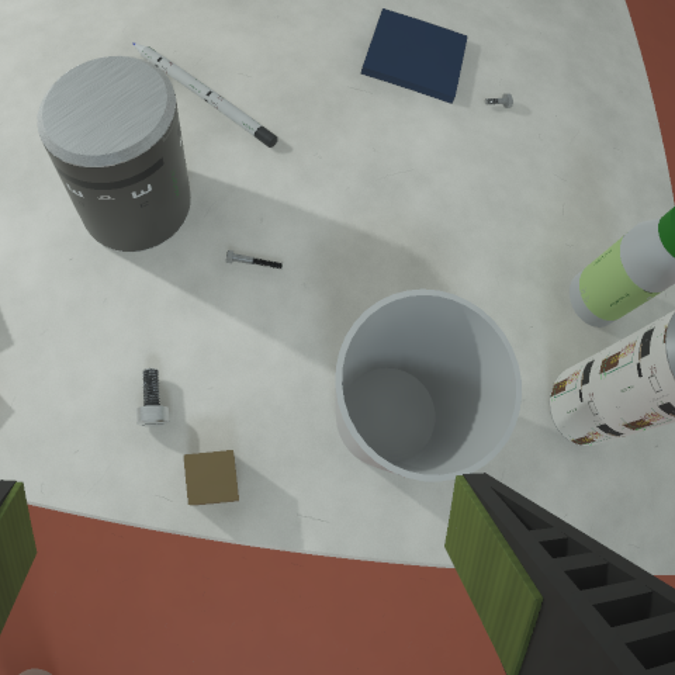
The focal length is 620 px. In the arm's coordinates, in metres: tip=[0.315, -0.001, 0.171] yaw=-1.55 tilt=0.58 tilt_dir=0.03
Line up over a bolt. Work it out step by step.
Bolt: pixel (151, 401)
Where the gripper would land: (243, 518)
Offset right in the picture ≈ -0.052 m
Offset up in the picture ≈ 0.067 m
Picture right, in the arm's axes = (cos(yaw), sin(yaw)) = (cos(-1.55), sin(-1.55)) = (0.021, -1.000)
Picture up, in the arm's axes = (-sin(yaw), cos(yaw)) = (1.000, 0.021)
Move = offset right · picture right + offset up · picture up = -0.052 · (0.021, -1.000) + 0.067 · (1.000, 0.021) = (0.066, 0.053) m
Goal = tip + move = (0.315, -0.001) + (0.066, 0.053) = (0.381, 0.052) m
Distance to move = √(0.066² + 0.053²) = 0.085 m
Lined up before moving (within 0.02 m)? 0.085 ≥ 0.02, so no
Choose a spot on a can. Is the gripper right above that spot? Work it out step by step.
Can: pixel (118, 151)
Where the gripper would land: (243, 518)
Offset right in the picture ≈ -0.057 m
Offset up in the picture ≈ 0.171 m
Picture right, in the arm's axes = (cos(yaw), sin(yaw)) = (cos(-1.55), sin(-1.55)) = (0.021, -1.000)
Picture up, in the arm's axes = (-sin(yaw), cos(yaw)) = (1.000, 0.021)
Move = offset right · picture right + offset up · picture up = -0.057 · (0.021, -1.000) + 0.171 · (1.000, 0.021) = (0.170, 0.061) m
Goal = tip + move = (0.315, -0.001) + (0.170, 0.061) = (0.485, 0.060) m
Distance to move = √(0.170² + 0.061²) = 0.181 m
Lined up (within 0.02 m)? 0.181 ≥ 0.02, so no
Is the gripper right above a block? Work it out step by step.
Block: pixel (211, 477)
Where the gripper would land: (243, 518)
Offset right in the picture ≈ -0.017 m
Offset up in the picture ≈ 0.022 m
Picture right, in the arm's axes = (cos(yaw), sin(yaw)) = (cos(-1.55), sin(-1.55)) = (0.021, -1.000)
Picture up, in the arm's axes = (-sin(yaw), cos(yaw)) = (1.000, 0.021)
Move = offset right · picture right + offset up · picture up = -0.017 · (0.021, -1.000) + 0.022 · (1.000, 0.021) = (0.022, 0.017) m
Goal = tip + move = (0.315, -0.001) + (0.022, 0.017) = (0.337, 0.016) m
Distance to move = √(0.022² + 0.017²) = 0.028 m
Lined up (within 0.02 m)? 0.028 ≥ 0.02, so no
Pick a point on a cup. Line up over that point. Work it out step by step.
Cup: pixel (426, 387)
Where the gripper would land: (243, 518)
Offset right in the picture ≈ 0.111 m
Offset up in the picture ≈ 0.074 m
Picture right, in the arm's axes = (cos(yaw), sin(yaw)) = (cos(-1.55), sin(-1.55)) = (0.021, -1.000)
Picture up, in the arm's axes = (-sin(yaw), cos(yaw)) = (1.000, 0.021)
Move = offset right · picture right + offset up · picture up = 0.111 · (0.021, -1.000) + 0.074 · (1.000, 0.021) = (0.076, -0.109) m
Goal = tip + move = (0.315, -0.001) + (0.076, -0.109) = (0.391, -0.110) m
Distance to move = √(0.076² + (-0.109)²) = 0.133 m
Lined up before moving (within 0.02 m)? 0.133 ≥ 0.02, so no
